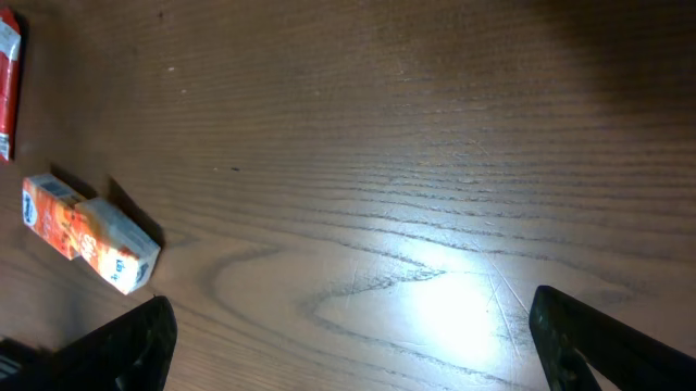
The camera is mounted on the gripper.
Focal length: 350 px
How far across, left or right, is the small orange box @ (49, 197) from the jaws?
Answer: 268 millimeters left
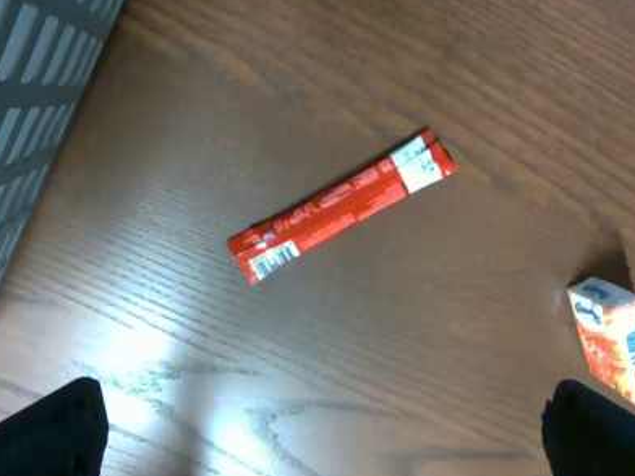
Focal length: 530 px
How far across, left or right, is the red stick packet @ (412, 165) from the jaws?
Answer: 61 millimeters right
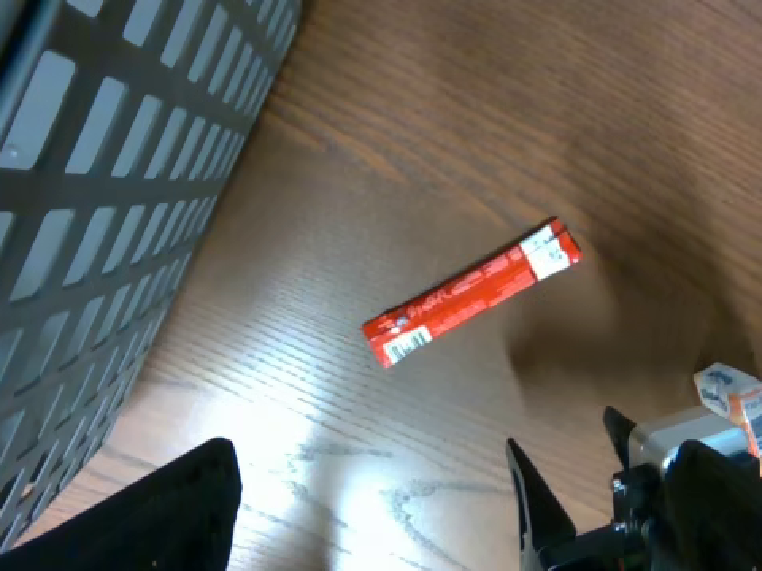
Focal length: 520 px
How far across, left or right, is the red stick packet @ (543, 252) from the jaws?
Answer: 65 millimeters right
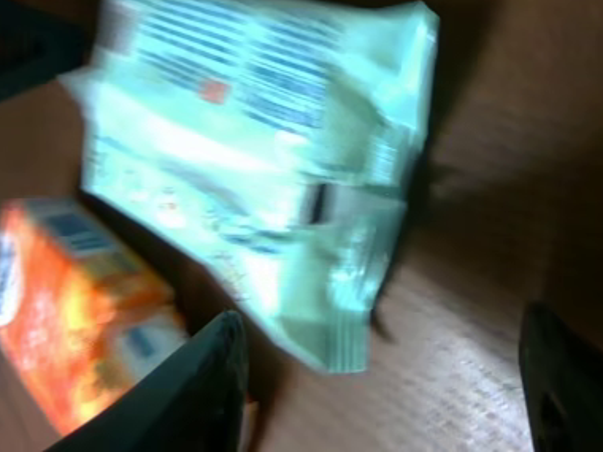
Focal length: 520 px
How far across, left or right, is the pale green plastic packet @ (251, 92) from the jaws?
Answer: 27 millimeters left
